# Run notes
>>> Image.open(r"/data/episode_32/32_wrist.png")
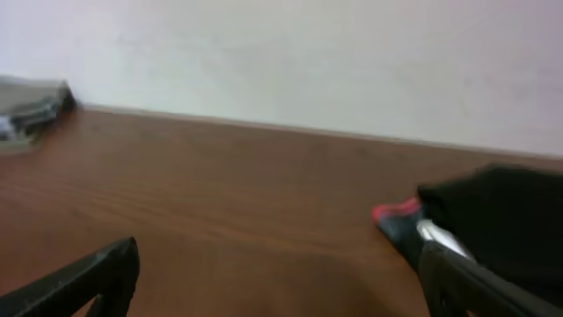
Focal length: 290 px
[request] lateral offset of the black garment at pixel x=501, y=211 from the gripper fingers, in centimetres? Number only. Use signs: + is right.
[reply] 25.6
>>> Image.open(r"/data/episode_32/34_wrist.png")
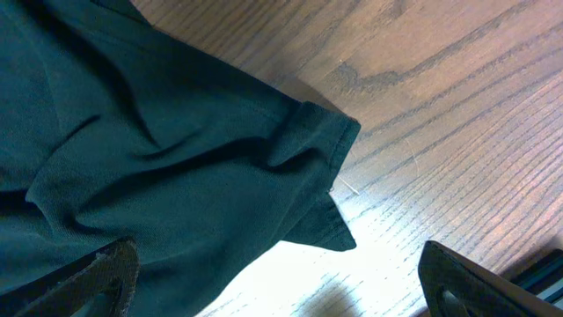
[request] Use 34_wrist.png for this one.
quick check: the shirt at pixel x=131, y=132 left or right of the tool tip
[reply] left
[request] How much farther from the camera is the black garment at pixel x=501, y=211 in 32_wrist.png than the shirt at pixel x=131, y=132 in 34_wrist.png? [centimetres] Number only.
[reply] 13.4
